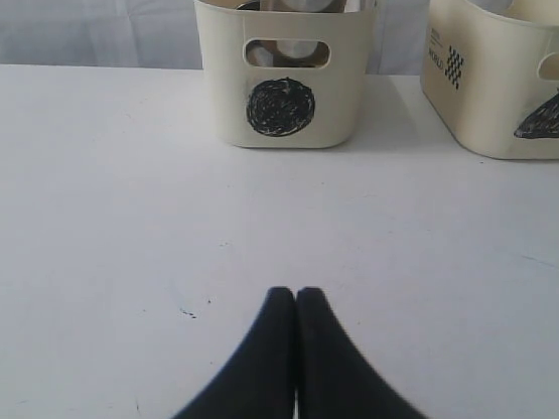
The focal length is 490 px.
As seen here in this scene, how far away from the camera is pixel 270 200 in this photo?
44.2cm

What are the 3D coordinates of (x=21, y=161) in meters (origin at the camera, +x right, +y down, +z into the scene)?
(-0.248, -0.046, 0.486)

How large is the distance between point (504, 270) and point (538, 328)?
56mm

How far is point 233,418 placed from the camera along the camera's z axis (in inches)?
2.68

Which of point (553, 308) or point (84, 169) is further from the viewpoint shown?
point (84, 169)

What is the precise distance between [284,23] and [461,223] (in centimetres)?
22.9

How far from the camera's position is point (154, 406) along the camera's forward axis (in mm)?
281

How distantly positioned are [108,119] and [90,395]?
14.04 inches

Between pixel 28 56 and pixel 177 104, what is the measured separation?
320 mm

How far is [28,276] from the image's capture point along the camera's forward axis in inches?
14.14

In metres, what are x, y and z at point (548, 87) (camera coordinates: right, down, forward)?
(0.243, -0.111, 0.444)

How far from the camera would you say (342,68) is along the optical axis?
0.456 m

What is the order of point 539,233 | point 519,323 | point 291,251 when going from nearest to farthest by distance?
point 519,323
point 291,251
point 539,233

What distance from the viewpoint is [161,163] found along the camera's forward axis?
491mm

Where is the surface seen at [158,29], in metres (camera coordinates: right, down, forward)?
(-0.179, -0.267, 0.735)

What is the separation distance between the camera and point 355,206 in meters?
0.439

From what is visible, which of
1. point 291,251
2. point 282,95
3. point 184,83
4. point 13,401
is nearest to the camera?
point 13,401

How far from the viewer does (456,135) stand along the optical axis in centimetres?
52.9

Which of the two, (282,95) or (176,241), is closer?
(176,241)

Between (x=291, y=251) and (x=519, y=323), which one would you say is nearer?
(x=519, y=323)

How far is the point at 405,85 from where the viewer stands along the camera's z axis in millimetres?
665

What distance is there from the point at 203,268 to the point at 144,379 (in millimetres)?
95

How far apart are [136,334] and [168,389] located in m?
0.047
